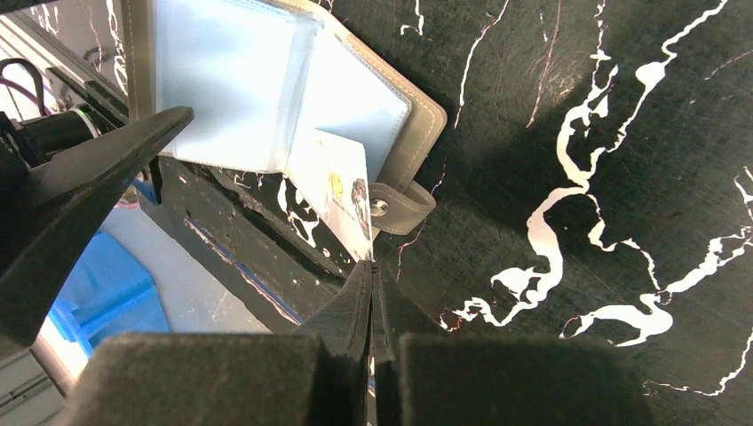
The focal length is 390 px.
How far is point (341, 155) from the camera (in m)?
0.165
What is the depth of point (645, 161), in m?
0.125
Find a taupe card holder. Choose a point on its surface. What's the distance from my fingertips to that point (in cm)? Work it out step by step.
Where the fingertips would meet: at (372, 266), depth ≈ 14.9 cm
Taupe card holder: at (257, 61), depth ≈ 17.7 cm
Forward = object depth - fingertip depth = 17.7 - 14.9 = 2.8 cm
Right of the fingertips ≈ -5.3 cm
Down from the fingertips ≈ -9.1 cm
Distance = √(forward² + right² + down²) = √(2.8² + (-5.3)² + (-9.1)²) = 10.9 cm
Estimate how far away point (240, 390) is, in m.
0.031
